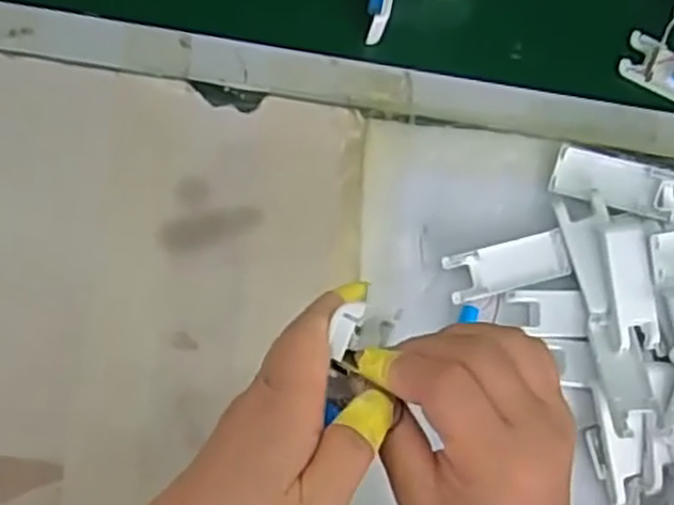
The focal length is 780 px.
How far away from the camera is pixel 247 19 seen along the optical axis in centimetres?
68.2

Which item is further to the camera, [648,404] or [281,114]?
[281,114]

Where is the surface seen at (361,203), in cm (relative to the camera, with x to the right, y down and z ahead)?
(2.0, -3.8, 64.2)

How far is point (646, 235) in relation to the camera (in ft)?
2.068

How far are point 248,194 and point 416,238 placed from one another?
14.0 centimetres

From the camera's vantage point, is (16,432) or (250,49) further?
(250,49)

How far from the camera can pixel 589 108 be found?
68.1cm

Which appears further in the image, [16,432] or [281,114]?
[281,114]

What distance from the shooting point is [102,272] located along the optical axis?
0.619m

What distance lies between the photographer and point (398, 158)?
0.652 meters

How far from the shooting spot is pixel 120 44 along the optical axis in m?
0.651

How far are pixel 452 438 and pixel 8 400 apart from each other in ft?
1.393

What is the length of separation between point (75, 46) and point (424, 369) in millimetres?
475

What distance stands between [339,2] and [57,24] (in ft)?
0.763

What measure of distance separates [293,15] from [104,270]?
0.878 ft

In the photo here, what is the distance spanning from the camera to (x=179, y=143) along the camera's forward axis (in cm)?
64.1

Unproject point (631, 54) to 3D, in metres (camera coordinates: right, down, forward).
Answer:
(0.255, -0.168, 0.706)

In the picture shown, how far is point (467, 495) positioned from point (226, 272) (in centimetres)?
36.9

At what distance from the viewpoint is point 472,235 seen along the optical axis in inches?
25.55

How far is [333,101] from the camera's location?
665mm

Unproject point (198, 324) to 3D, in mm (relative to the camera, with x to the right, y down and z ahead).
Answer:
(-109, 57, 609)
